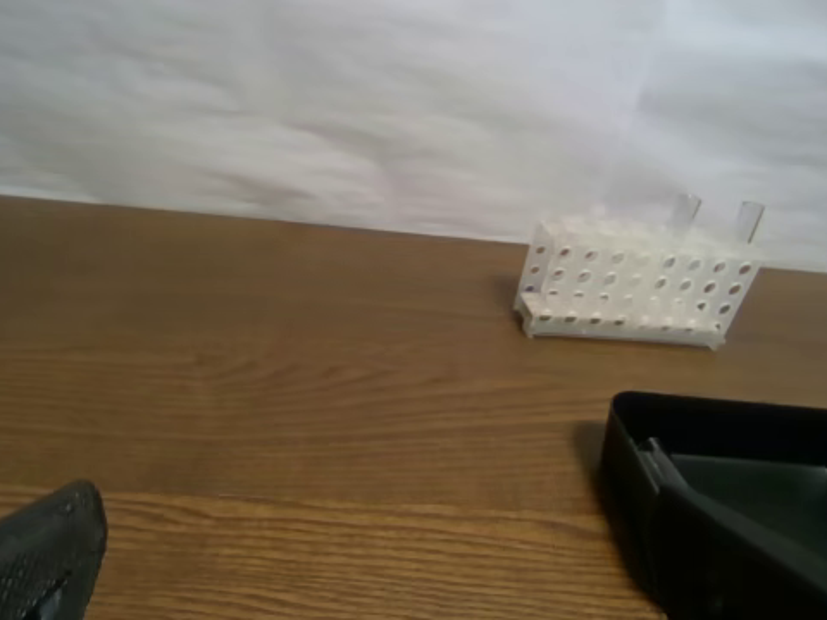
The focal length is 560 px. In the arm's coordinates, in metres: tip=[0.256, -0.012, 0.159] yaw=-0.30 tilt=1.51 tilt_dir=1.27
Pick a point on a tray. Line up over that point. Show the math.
Tray: at (765, 491)
Spot straight below the gripper: below the picture
Error right in the picture ≈ 0.259 m
Error up in the picture ≈ 0.185 m
Picture right, in the arm's axes = (cos(yaw), sin(yaw)) = (cos(-0.30), sin(-0.30)) = (0.955, -0.296)
Picture up, in the arm's axes = (-sin(yaw), cos(yaw)) = (0.296, 0.955)
Move = error right × picture right + error up × picture up = 0.259 × (0.955, -0.296) + 0.185 × (0.296, 0.955) = (0.302, 0.100) m
New position = tip + move = (0.256, -0.012) + (0.302, 0.100) = (0.558, 0.088) m
Distance to move = √(0.302² + 0.100²) = 0.318 m
Already lined up (within 0.02 m)? 0.318 ≥ 0.02, so no
